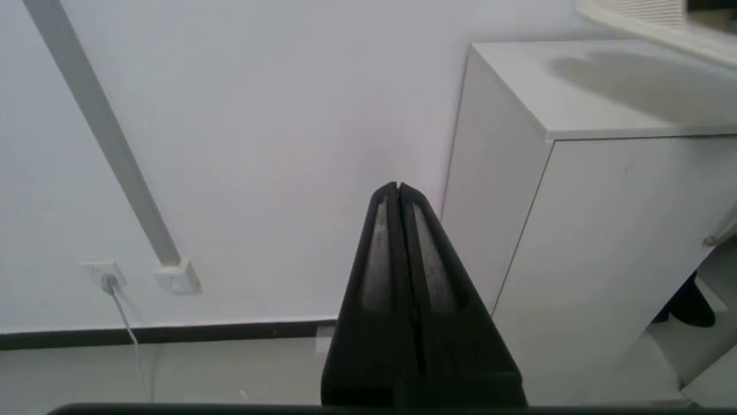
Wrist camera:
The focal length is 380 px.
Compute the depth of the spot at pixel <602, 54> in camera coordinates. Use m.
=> about 0.480 m
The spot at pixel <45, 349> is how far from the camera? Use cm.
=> about 98.2 cm
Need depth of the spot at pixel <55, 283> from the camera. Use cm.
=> about 83.8 cm
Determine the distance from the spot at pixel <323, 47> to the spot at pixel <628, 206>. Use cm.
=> about 43.2 cm
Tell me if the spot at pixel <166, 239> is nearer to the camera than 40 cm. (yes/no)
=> no
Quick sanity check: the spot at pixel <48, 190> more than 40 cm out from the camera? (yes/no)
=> yes
